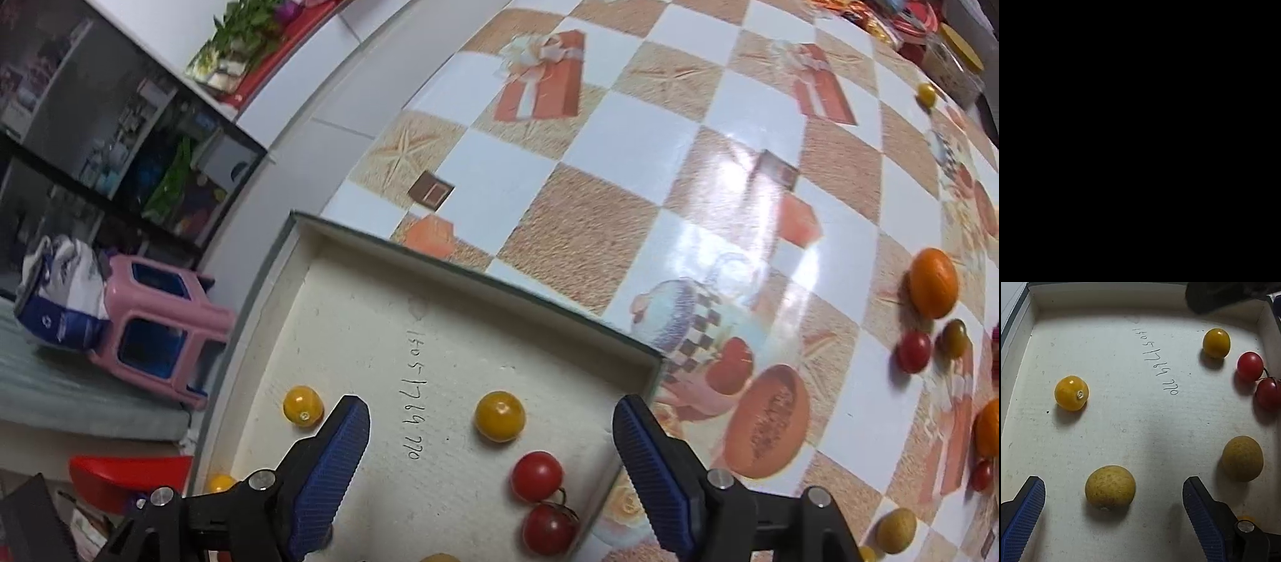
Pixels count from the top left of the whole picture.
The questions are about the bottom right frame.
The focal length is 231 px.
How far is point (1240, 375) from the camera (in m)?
0.146
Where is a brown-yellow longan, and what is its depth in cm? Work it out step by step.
Position in the image: (1110, 486)
Endpoints: (1084, 487), (1135, 487)
Size in pixels = 1135 - 1084 = 51 px
Real size ≈ 2.7 cm
Distance from the camera = focal length × real size / size in pixels = 231 × 2.7 / 51 = 12.2 cm
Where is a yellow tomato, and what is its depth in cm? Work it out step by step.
Position in the image: (1072, 392)
Endpoints: (1061, 408), (1081, 378)
Size in pixels = √((1081 - 1061)² + (408 - 378)²) = 36 px
Real size ≈ 2.3 cm
Distance from the camera = focal length × real size / size in pixels = 231 × 2.3 / 36 = 14.8 cm
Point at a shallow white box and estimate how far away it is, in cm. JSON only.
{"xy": [1036, 320], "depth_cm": 19.0}
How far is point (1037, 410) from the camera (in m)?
0.160
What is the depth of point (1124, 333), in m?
0.173
